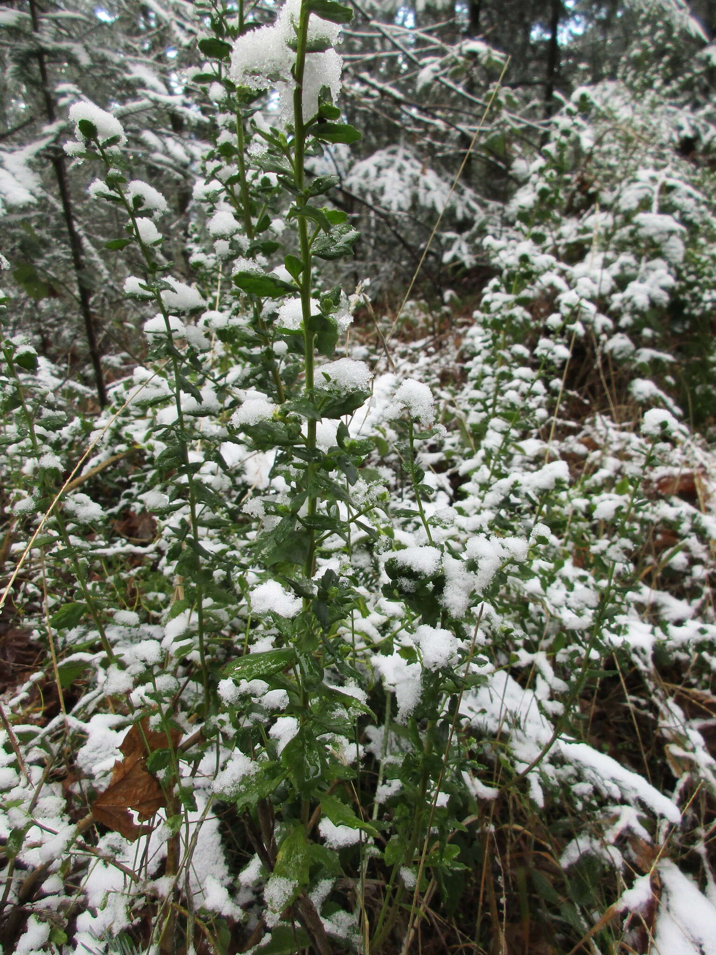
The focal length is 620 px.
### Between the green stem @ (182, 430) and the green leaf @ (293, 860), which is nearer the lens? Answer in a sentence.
That's the green leaf.

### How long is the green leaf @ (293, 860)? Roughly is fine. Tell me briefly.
Somewhere around 5cm.

